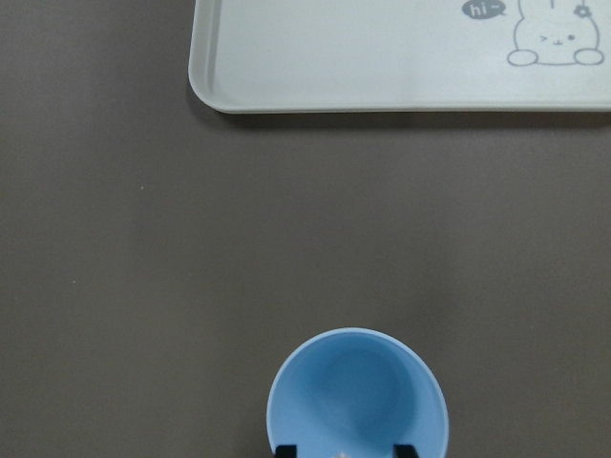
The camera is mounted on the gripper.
What distance is the spot at <21, 384> from the camera at? Round it.
Roughly 30 cm.
So is the spot at <85, 345> further from the camera than 70 cm, would you say? Reply YES or NO.
NO
From the spot at <103, 413>, how far is the spot at <85, 345>? Round it.
Roughly 5 cm.
For this image, determine the depth of the spot at <381, 175>. Round it.
It's about 29 cm away.
dist the spot at <21, 384> to the spot at <381, 175>? Round it.
About 28 cm.
If I'm looking through this camera, how far away is the spot at <27, 151>? Round it.
33 cm from the camera.
Is the spot at <353, 237> more distant from the camera than 54 cm? Reply YES or NO.
NO
